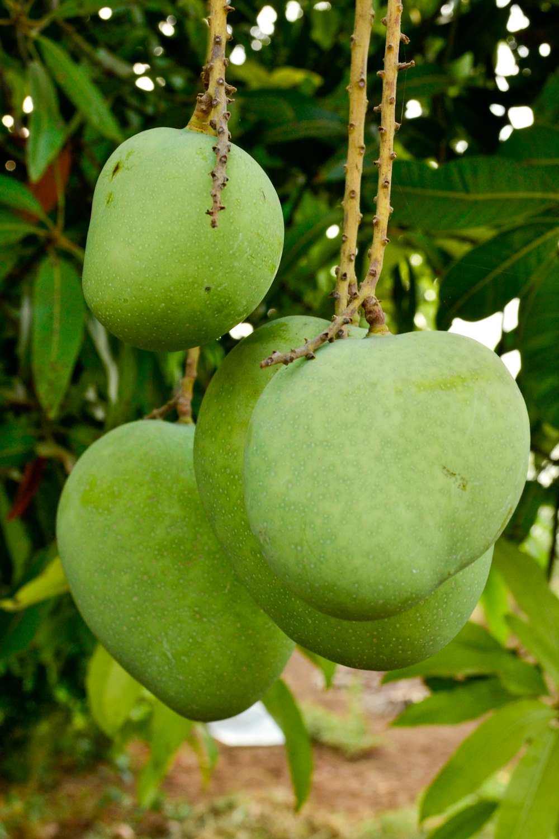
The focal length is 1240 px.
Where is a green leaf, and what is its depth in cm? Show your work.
Pixel: (56, 329)
Endpoints: (51, 416), (60, 258)
Span in the image = √((60 − 51)² + (416 − 258)²) = 158 px
Actual span ≈ 8.9 cm
Depth = focal length × actual span / span in the image = 1240 × 8.9 / 158 = 69.8 cm
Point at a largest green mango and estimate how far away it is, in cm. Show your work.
Pixel: (247, 553)
Endpoints: (209, 384), (401, 666)
Span in the image = √((401 − 209)² + (666 − 384)²) = 341 px
Actual span ≈ 12.4 cm
Depth = focal length × actual span / span in the image = 1240 × 12.4 / 341 = 45.1 cm
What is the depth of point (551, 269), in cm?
65.5
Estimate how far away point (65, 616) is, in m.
0.89
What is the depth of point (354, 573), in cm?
39.4
